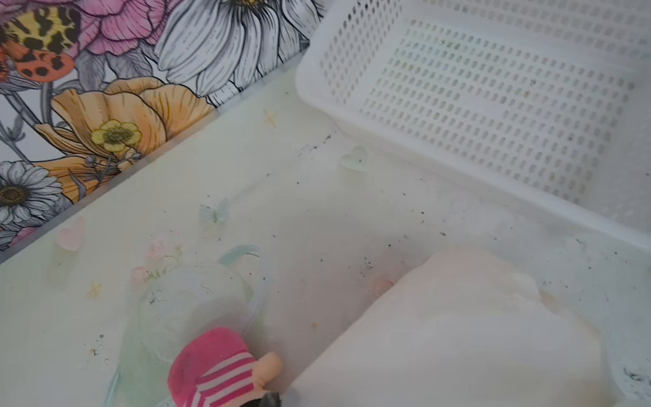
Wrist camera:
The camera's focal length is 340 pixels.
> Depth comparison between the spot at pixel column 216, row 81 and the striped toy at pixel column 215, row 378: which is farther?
the spot at pixel column 216, row 81
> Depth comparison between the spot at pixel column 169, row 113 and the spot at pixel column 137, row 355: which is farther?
the spot at pixel column 169, row 113
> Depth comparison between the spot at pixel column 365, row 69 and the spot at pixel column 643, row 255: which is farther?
the spot at pixel column 365, row 69
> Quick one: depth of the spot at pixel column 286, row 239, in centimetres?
around 41.4 cm
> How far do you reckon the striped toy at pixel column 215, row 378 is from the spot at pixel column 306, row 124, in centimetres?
around 31.1 cm
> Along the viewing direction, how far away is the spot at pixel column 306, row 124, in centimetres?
around 46.4 cm
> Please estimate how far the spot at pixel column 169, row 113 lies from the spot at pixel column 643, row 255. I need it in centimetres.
around 57.0 cm
